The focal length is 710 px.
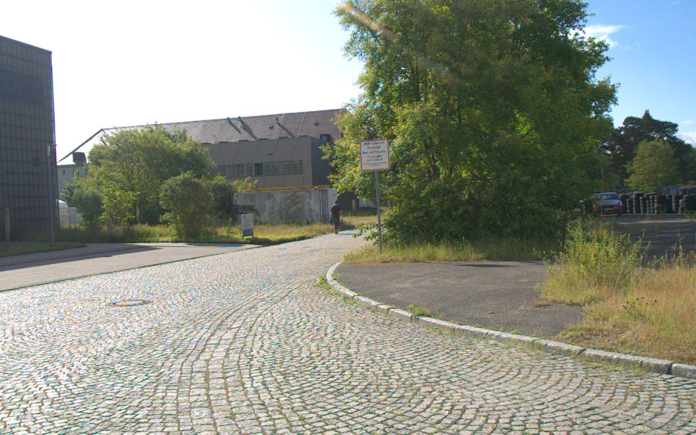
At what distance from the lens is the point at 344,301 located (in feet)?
37.9

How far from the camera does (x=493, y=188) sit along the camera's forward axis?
18.3 meters

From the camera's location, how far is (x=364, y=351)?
764 cm

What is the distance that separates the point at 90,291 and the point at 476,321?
8857 mm

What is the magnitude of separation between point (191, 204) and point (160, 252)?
276 inches

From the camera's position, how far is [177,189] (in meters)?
33.2

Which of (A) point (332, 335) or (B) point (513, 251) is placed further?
(B) point (513, 251)

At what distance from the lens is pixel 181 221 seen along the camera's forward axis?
34.0 metres

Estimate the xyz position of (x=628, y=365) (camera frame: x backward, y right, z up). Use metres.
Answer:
(-6.41, 2.48, -1.25)

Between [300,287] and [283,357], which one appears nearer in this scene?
[283,357]

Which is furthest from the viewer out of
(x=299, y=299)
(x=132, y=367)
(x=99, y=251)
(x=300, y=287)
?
(x=99, y=251)

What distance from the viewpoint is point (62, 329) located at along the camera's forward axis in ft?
32.1

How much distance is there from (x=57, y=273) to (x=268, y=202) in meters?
28.3

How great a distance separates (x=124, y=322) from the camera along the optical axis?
10.3m

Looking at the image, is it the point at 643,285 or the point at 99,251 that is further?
the point at 99,251

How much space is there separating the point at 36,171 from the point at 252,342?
34331 millimetres

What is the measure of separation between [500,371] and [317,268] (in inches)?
445

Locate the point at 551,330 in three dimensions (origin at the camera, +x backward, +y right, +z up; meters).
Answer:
(-7.75, 2.18, -1.16)

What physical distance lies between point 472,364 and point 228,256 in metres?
17.9

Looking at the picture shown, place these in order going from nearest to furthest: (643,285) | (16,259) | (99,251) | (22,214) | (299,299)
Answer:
(643,285), (299,299), (16,259), (99,251), (22,214)

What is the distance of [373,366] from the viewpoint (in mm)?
6860

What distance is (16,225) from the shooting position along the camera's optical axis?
36.9 metres

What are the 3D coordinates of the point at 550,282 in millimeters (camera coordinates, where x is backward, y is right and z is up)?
(-10618, 2973, -919)
